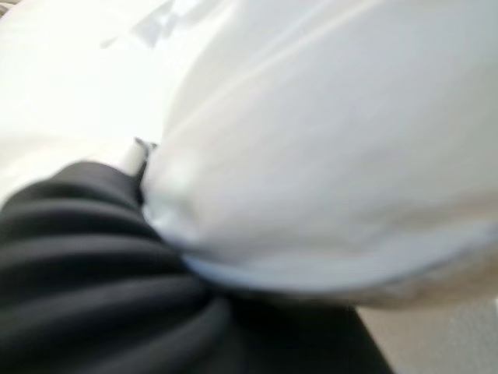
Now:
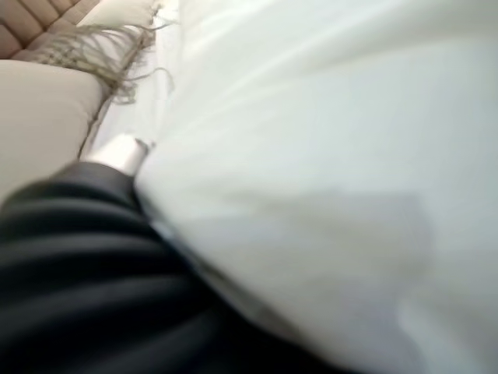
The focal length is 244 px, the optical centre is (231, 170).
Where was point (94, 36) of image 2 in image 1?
out of view
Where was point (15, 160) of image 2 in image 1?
out of view
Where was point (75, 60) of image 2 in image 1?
out of view
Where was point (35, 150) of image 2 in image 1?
out of view
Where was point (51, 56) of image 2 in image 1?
out of view
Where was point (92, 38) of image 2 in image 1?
out of view
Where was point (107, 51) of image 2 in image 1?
out of view
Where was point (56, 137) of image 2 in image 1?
out of view
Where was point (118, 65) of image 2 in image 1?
out of view
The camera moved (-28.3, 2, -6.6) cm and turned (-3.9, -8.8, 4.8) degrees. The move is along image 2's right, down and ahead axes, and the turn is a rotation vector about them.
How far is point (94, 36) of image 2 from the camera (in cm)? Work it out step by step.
In image 1: out of view, so can't triangulate
Estimated depth ≈ 87.5 cm
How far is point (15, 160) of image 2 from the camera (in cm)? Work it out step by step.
In image 1: out of view, so can't triangulate
Estimated depth ≈ 51.0 cm
